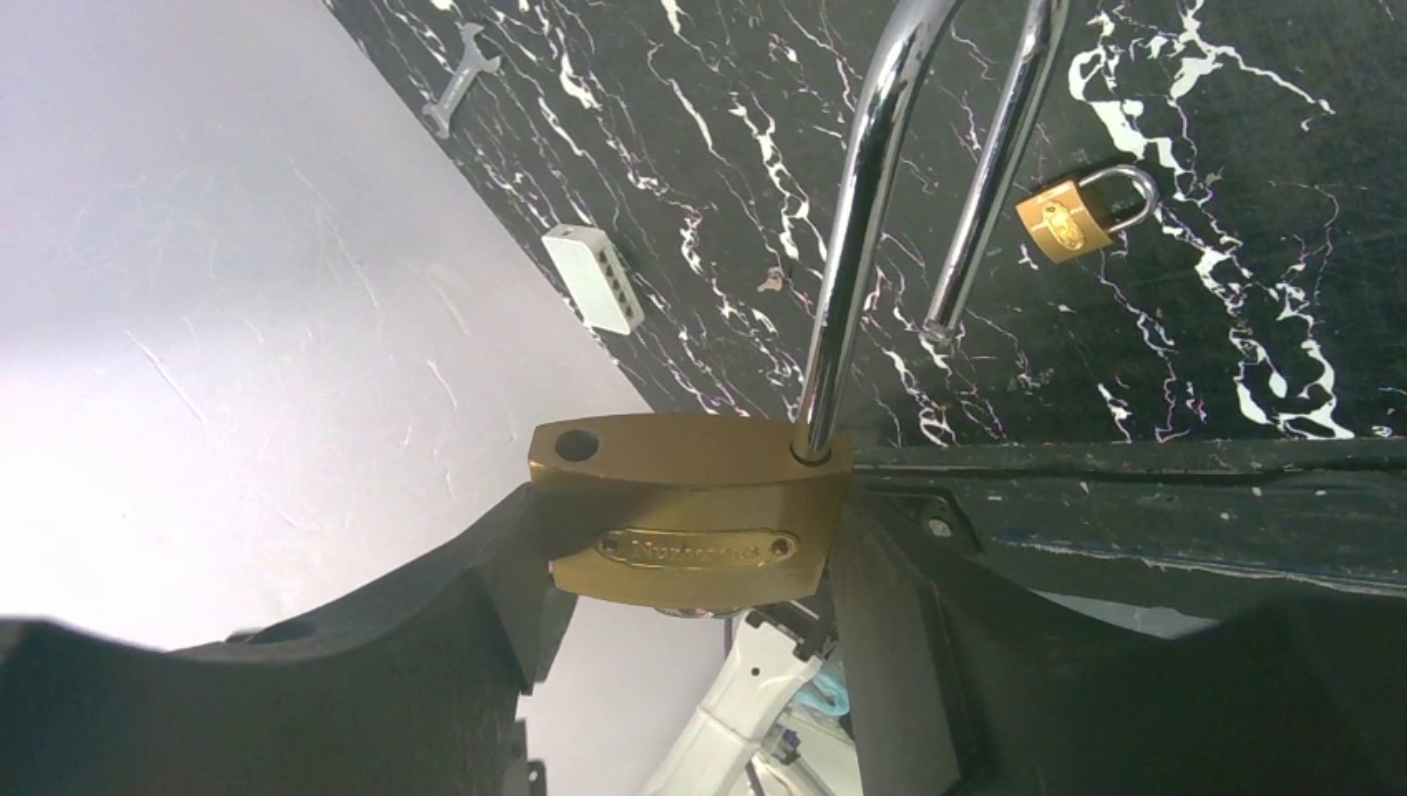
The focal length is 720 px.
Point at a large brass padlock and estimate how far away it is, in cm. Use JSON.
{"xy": [691, 518], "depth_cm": 13.1}
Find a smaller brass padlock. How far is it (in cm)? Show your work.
Pixel: (1067, 219)
Edge pixels: (1079, 180), (1106, 246)
Apparent size = √((1106 - 1079)² + (246 - 180)²) = 71 px
Actual size ≈ 3.3 cm
Distance = focal length · actual size / apparent size = 720 · 3.3 / 71 = 33.5 cm
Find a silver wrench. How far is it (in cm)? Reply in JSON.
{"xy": [477, 65], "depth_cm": 56.8}
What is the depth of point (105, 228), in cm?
61.9
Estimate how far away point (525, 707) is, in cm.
11.2
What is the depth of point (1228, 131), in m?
0.277
